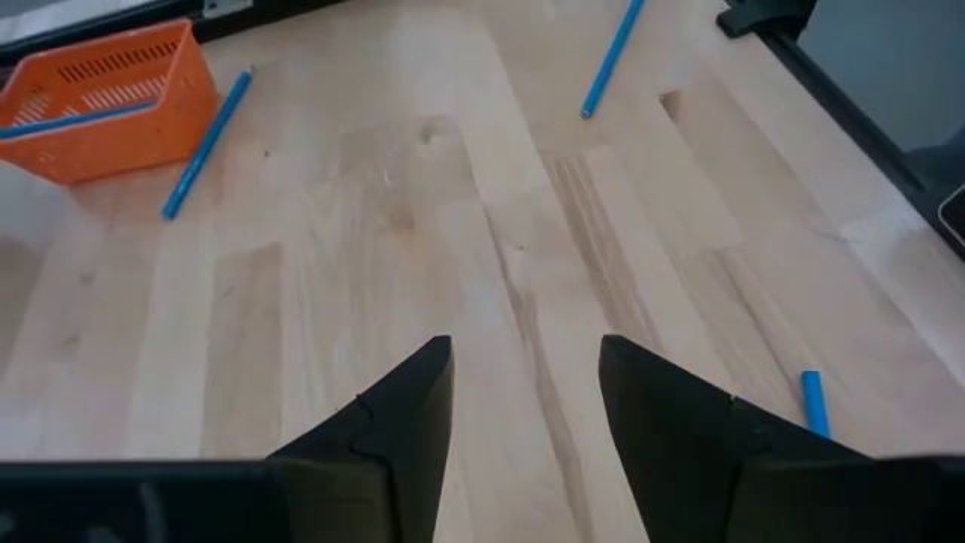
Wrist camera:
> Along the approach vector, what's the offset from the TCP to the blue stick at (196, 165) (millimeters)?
Close to 297 mm.
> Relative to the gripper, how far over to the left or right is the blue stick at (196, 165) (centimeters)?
Close to 24.3 cm left.
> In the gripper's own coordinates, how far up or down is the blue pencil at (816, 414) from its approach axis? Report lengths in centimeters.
Go 8.1 cm down.
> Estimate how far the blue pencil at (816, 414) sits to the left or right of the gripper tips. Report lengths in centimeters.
Roughly 14.2 cm right.
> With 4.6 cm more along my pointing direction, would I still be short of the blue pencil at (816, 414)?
yes
